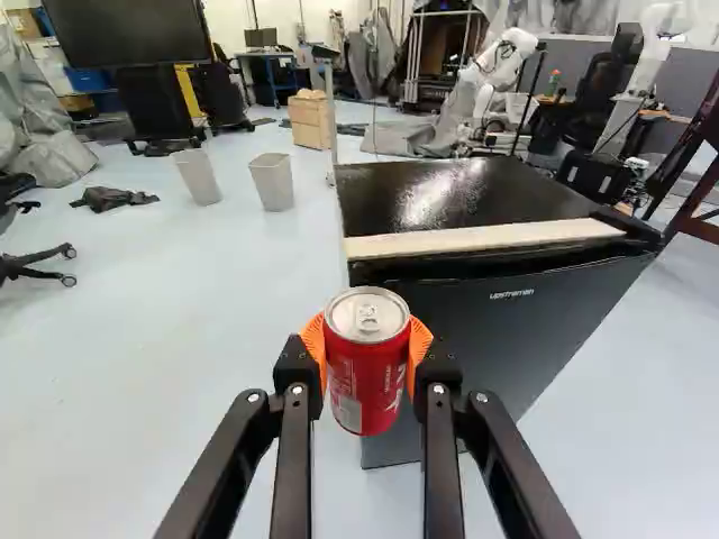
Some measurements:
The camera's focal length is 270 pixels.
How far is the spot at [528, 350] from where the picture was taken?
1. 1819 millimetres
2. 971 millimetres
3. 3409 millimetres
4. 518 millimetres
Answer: 4
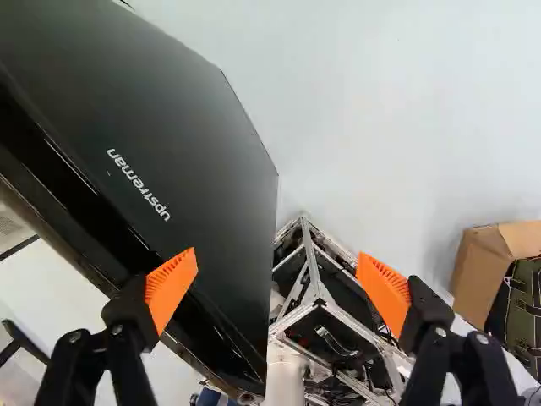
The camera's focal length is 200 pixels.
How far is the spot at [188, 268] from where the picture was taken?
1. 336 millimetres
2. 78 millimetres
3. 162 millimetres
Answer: 3
